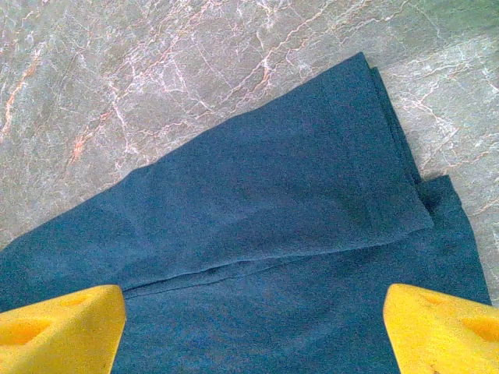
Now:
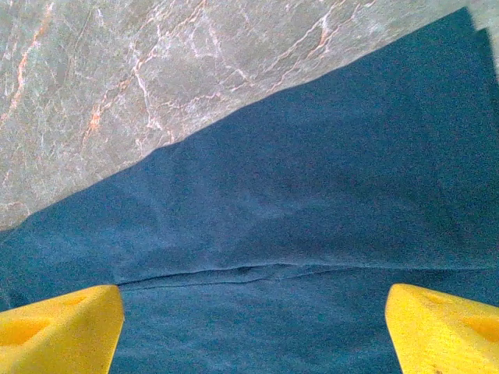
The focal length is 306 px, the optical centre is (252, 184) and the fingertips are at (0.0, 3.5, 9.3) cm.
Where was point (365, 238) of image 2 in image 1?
[305, 231]
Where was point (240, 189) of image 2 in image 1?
[205, 199]
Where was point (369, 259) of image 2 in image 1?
[308, 247]
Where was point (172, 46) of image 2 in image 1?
[145, 83]
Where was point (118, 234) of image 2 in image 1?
[99, 250]
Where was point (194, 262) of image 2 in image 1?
[169, 269]
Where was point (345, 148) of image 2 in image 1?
[286, 160]
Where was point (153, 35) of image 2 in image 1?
[129, 74]
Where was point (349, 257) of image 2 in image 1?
[294, 248]
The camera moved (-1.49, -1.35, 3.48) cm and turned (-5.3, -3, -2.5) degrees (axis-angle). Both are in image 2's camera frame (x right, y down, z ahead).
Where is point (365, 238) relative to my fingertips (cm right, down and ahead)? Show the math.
Same point in image 1: (305, 231)
Lens distortion: small
Without the rotation = (305, 231) rotated by (5.3, 3, 2.5) degrees = (320, 205)
Parallax in x = 320 - 365 = -45 px
Pixels from centre = 320 - 252 = 68 px
Depth = (focal length · move right - pixels from centre · move ahead) / parallax = (306 · (-1.49) - 68 · 3.48) / (-45) = (-455.94 - 236.64) / (-45) = -692.58 / (-45) = 15.4 cm
Right of the camera = (x - centre x) · depth / focal length = (365 - 252) · 15.4 / 306 = 5.7 cm
Down from the camera = (y - centre y) · depth / focal length = (238 - 184) · 15.4 / 306 = 2.7 cm
From the fingertips = (right, down, depth) - fingertips = (5.7, 2.7, 15.4) - (0.0, 3.5, 9.3) = (5.7, -0.8, 6.1) cm
If I closed now, would that point be between the fingertips? no
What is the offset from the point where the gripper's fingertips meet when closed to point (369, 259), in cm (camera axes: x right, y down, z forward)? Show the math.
Same point in image 1: (308, 247)
Lens distortion: small
Without the rotation = (308, 247) rotated by (5.3, 3, 2.5) degrees = (322, 221)
Parallax in x = 322 - 369 = -47 px
Pixels from centre = 322 - 252 = 70 px
Depth = (focal length · move right - pixels from centre · move ahead) / parallax = (306 · (-1.49) - 70 · 3.48) / (-47) = (-455.94 - 243.6) / (-47) = -699.54 / (-47) = 14.9 cm
Right of the camera = (x - centre x) · depth / focal length = (369 - 252) · 14.9 / 306 = 5.7 cm
Down from the camera = (y - centre y) · depth / focal length = (259 - 184) · 14.9 / 306 = 3.7 cm
From the fingertips = (right, down, depth) - fingertips = (5.7, 3.7, 14.9) - (0.0, 3.5, 9.3) = (5.7, 0.2, 5.6) cm
If I closed now, would that point be between the fingertips? no
